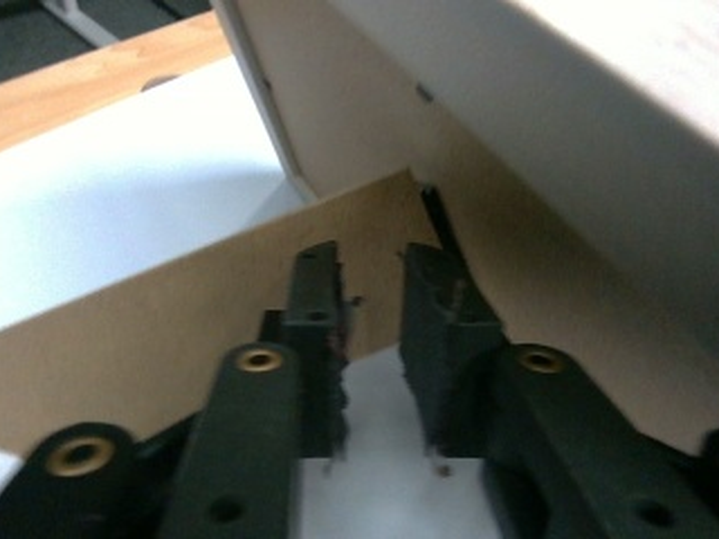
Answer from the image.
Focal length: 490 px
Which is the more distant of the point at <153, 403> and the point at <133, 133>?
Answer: the point at <133, 133>
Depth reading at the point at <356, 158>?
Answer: 19.8cm
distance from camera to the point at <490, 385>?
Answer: 7.7cm
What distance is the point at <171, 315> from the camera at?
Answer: 14.5cm
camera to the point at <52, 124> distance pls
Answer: 32.0cm
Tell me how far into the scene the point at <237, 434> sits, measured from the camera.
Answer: 5.7cm
